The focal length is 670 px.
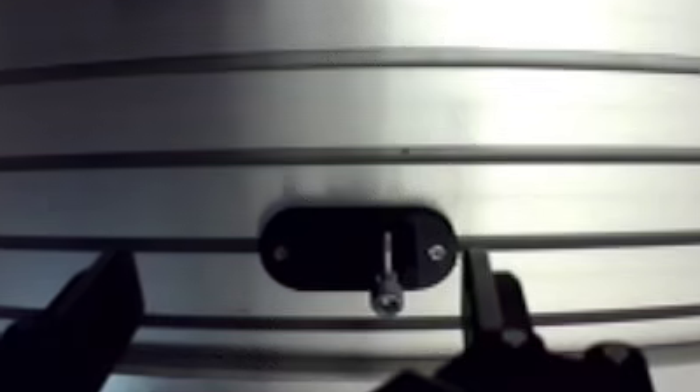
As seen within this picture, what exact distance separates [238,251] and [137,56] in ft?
0.39

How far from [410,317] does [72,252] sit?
201mm

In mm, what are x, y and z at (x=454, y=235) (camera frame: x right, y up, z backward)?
(54, -21, -346)

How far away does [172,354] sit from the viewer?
1.294 feet

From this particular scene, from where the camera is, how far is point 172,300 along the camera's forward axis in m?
0.38

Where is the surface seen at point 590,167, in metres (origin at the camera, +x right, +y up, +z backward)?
(0.126, 0.015, -0.336)

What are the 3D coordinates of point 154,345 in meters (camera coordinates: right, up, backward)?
(-0.121, -0.091, -0.393)

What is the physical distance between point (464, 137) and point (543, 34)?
0.214 ft

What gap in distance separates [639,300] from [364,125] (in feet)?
0.62

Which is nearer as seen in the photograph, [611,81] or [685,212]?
[611,81]

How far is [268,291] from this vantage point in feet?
1.22

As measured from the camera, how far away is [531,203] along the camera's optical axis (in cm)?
34.5

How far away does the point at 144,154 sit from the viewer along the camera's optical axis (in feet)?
1.15

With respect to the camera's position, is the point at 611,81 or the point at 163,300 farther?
the point at 163,300

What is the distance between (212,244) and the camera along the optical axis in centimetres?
36.6

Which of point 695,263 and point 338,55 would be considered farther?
point 695,263

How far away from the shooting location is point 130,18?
320 mm

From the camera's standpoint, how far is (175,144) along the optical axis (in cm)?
34.3

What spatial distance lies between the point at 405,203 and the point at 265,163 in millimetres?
76

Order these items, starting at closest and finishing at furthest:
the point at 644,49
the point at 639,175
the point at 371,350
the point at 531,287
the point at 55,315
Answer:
the point at 55,315 → the point at 644,49 → the point at 639,175 → the point at 531,287 → the point at 371,350

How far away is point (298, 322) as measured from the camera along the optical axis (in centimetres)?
38.2

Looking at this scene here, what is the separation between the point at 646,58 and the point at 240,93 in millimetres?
209

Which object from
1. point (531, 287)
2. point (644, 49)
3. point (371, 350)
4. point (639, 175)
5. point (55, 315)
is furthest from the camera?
point (371, 350)
